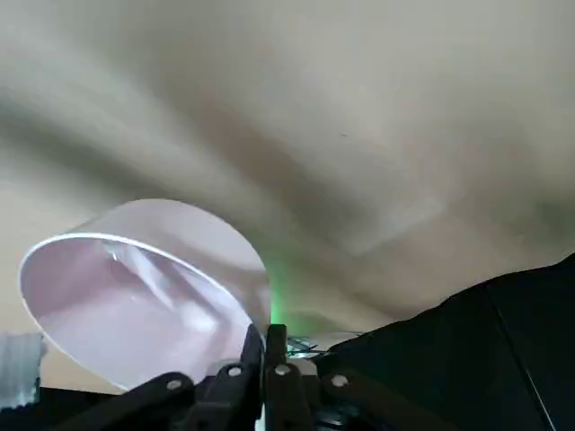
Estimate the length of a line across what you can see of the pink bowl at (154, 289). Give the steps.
Actual size ≈ 11.1 cm
Edges: (52, 342), (254, 249)
Size in pixels = √((254 - 52)² + (342 - 249)²) = 222 px
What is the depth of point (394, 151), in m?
0.432
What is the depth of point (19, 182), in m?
0.431
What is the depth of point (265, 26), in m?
0.307
